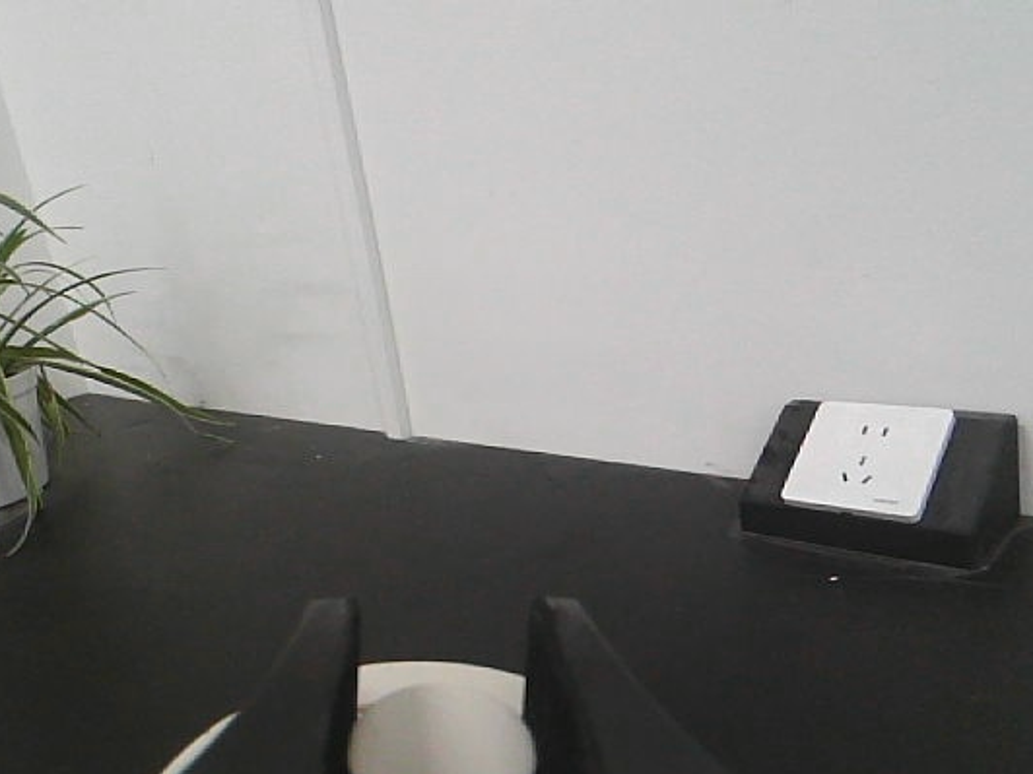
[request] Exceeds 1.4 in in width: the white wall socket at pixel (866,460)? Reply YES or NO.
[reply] YES
